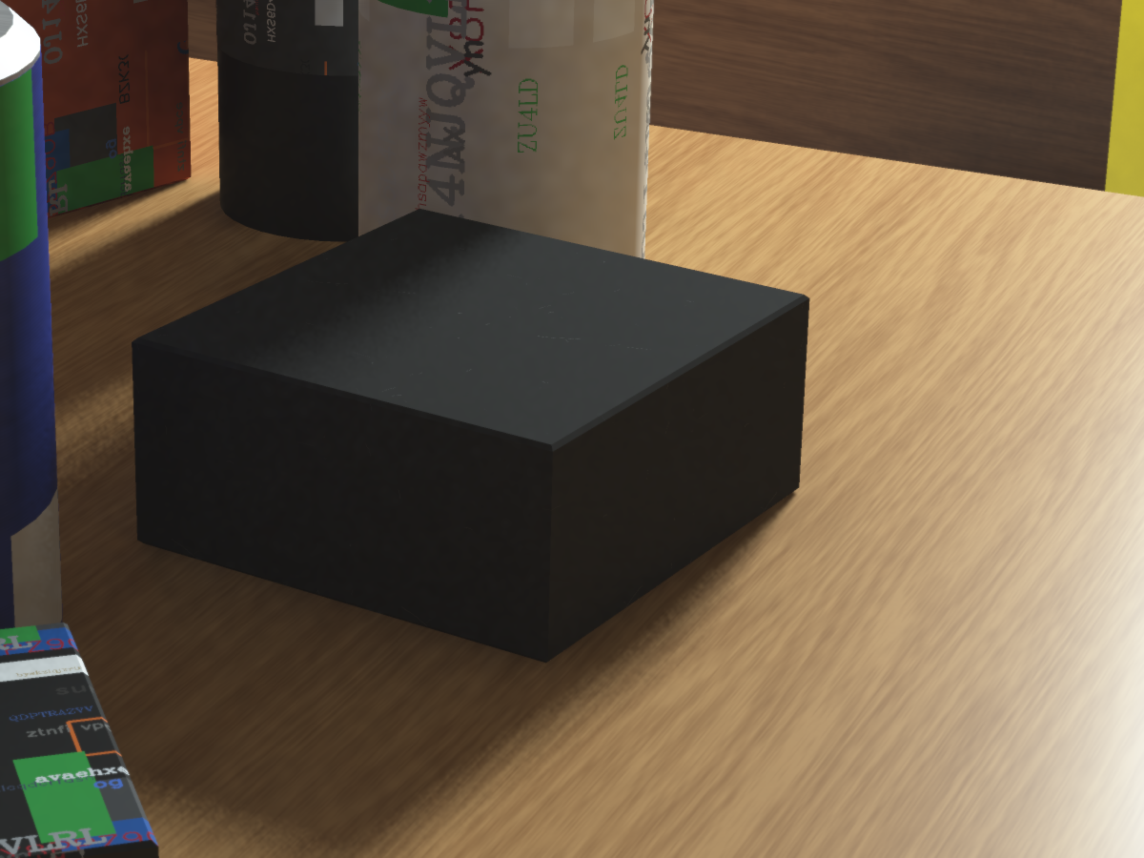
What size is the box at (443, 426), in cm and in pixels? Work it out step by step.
Actual size: about 12.6 cm
Edge pixels: (132, 357), (778, 501)
Size in pixels = sqrt((778 - 132)^2 + (501 - 357)^2) = 662 px
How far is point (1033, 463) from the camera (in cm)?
64.6
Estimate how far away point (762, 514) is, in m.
0.619
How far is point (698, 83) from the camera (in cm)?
374.0
